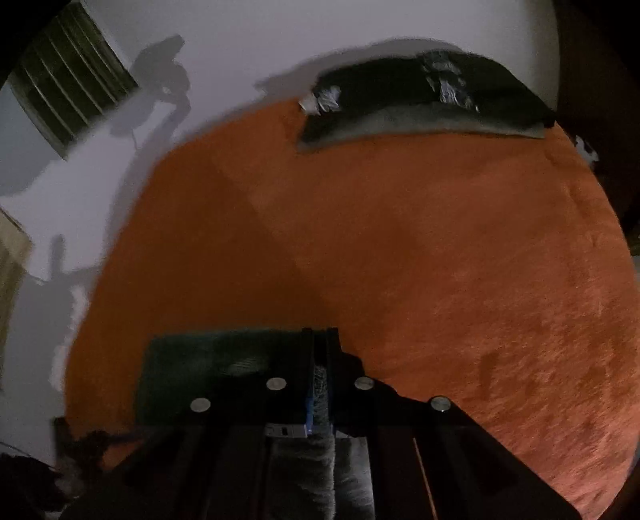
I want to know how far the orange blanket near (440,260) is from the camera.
21.9 cm
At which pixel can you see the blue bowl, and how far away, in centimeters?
not in the image
